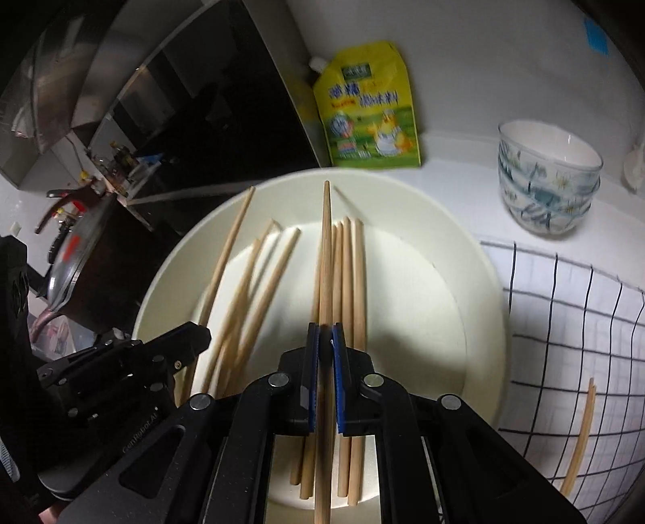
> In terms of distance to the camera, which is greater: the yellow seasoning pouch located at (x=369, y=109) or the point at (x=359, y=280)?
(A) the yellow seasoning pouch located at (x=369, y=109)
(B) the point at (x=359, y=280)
(A) the yellow seasoning pouch located at (x=369, y=109)
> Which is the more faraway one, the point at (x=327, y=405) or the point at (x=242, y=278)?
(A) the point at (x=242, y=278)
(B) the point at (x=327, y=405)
(A) the point at (x=242, y=278)
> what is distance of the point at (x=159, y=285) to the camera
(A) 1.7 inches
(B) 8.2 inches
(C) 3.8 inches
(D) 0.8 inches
(B) 8.2 inches
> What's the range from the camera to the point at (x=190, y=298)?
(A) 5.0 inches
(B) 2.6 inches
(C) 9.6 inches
(C) 9.6 inches
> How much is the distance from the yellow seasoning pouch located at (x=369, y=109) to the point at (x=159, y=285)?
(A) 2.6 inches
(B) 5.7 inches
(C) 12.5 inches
(C) 12.5 inches
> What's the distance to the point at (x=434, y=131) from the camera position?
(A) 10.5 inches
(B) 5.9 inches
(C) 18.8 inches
(A) 10.5 inches
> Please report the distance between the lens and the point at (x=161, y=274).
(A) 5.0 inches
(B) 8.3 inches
(B) 8.3 inches
